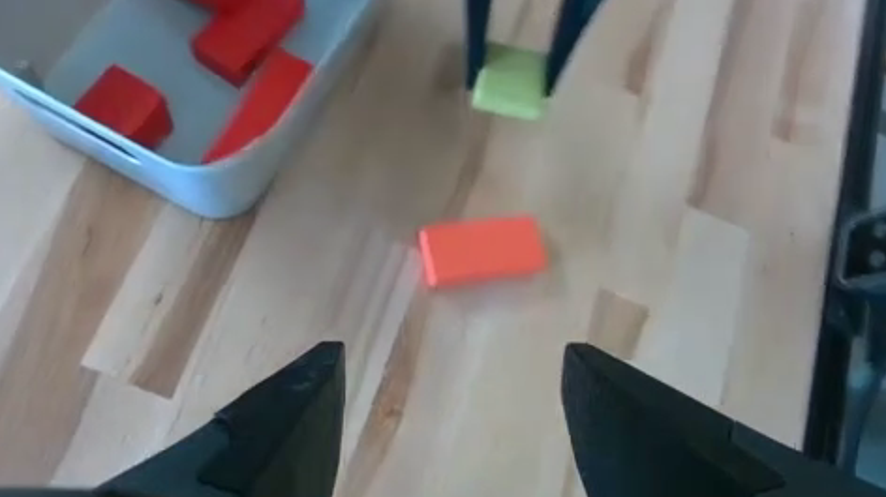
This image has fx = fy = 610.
(1) Is the orange-red block at (119, 102) down or up from the orange block at (487, 250) as it appears in the image? Return JSON.
Solution: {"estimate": "up"}
(2) In the picture, would the orange block at (487, 250) be moved right or left to get to the orange-red block at (119, 102)? Return JSON.
Solution: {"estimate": "left"}
(3) Does the orange block at (487, 250) measure more than 2 cm in width? Return JSON.
Solution: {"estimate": true}
